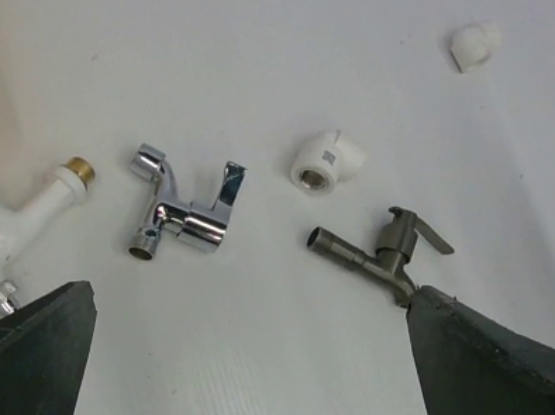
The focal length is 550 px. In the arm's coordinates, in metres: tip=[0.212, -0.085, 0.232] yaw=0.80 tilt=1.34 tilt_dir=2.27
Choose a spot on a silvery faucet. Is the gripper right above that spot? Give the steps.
Silvery faucet: at (200, 225)
Where the gripper would land: (103, 405)
Error right in the image ~ 0.047 m
Error up in the image ~ 0.118 m
Image right, in the arm's axes = (cos(yaw), sin(yaw)) = (cos(0.80), sin(0.80)) = (0.697, 0.717)
Image up, in the arm's axes = (-sin(yaw), cos(yaw)) = (-0.717, 0.697)
Move = error right * image right + error up * image up = 0.047 * (0.697, 0.717) + 0.118 * (-0.717, 0.697) = (-0.052, 0.116) m
New position = tip + move = (0.212, -0.085) + (-0.052, 0.116) = (0.160, 0.031) m
Length of the move = sqrt((-0.052)**2 + 0.116**2) = 0.127 m
Lined up (within 0.02 m)? 0.127 >= 0.02, so no
